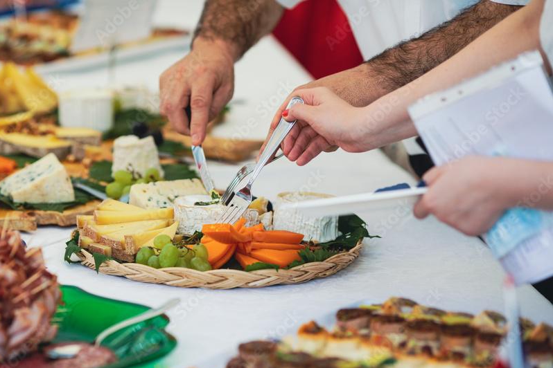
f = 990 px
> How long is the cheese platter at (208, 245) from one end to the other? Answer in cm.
Approximately 37.7 centimeters
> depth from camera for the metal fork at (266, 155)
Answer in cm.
Approximately 129.7 centimeters
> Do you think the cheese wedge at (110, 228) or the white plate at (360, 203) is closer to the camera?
The white plate
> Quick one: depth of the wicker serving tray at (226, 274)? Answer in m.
Approximately 1.178 meters
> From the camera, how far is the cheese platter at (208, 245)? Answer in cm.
Approximately 122.4 centimeters
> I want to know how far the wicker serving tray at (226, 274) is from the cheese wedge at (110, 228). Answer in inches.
Approximately 7.6 inches
